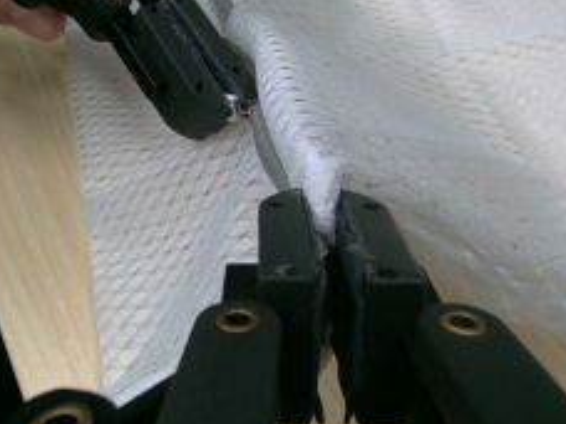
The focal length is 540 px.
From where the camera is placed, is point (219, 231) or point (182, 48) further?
point (219, 231)

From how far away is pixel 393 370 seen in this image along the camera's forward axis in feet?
0.247

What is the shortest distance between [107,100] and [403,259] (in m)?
0.202

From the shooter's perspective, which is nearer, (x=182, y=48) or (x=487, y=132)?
(x=182, y=48)

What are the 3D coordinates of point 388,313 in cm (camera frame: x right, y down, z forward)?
(1.4, 1.4, 7.4)

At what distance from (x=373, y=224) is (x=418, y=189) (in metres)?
0.085

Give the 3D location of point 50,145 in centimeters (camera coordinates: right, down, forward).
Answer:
(-10.3, -3.0, 23.4)

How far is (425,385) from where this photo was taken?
6.8cm

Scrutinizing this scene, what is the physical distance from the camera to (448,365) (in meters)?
0.062

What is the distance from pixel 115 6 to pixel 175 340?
10.2 centimetres

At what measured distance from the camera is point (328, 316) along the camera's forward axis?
0.300 ft

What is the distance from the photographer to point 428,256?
16.6 centimetres

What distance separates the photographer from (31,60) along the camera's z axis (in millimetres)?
276

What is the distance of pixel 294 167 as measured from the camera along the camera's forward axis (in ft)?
0.414

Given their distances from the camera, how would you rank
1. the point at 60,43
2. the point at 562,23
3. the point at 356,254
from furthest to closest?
1. the point at 60,43
2. the point at 562,23
3. the point at 356,254

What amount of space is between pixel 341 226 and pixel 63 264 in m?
0.136

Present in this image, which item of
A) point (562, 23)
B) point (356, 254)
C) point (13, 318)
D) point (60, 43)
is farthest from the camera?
point (60, 43)

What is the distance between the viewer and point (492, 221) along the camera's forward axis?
0.170 metres

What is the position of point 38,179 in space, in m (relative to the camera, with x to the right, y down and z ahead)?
(-0.103, -0.014, 0.223)

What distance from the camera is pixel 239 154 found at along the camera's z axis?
0.694ft

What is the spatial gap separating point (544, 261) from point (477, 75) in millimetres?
89

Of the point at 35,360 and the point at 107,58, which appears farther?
the point at 107,58

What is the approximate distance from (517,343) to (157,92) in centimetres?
12.8
